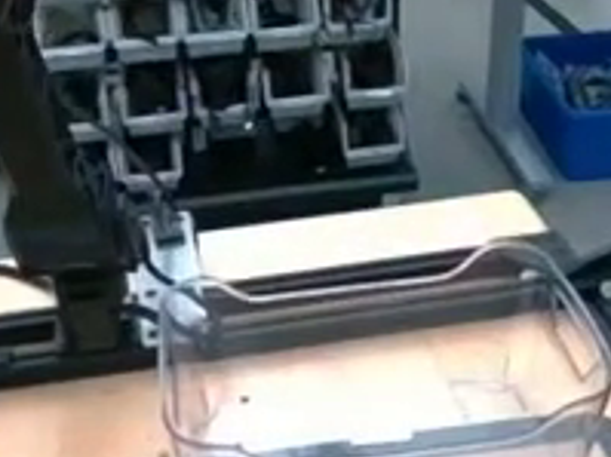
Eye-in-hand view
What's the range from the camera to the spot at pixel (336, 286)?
0.80 m.
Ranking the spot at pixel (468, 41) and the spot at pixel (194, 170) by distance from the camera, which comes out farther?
The spot at pixel (468, 41).
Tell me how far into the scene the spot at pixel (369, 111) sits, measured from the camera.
2.48 m.
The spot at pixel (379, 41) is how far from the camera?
2.39 m.
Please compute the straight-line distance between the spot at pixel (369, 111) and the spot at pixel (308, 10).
0.30 m.
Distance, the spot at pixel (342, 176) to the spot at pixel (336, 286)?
1.72 m.
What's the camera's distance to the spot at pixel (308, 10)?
2.32 m.
